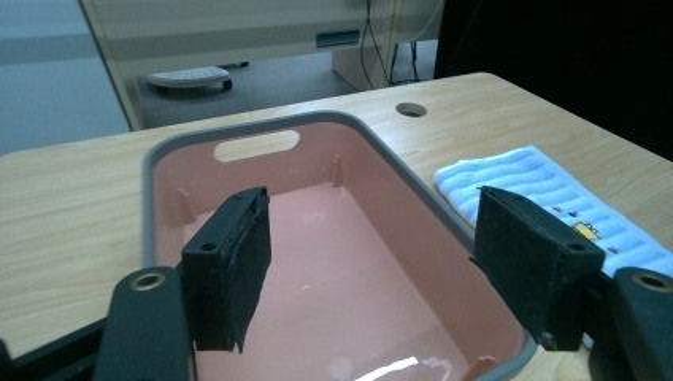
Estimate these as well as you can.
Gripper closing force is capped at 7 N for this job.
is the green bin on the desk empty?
The bin looks empty, but it's pink with a grey rim, not green.
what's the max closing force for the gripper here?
7 N
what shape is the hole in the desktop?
round, roughly oval from this angle
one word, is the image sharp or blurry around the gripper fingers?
Sharp
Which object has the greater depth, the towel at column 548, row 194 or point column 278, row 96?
point column 278, row 96
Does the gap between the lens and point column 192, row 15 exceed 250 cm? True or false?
false
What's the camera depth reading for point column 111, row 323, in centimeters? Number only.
5.5
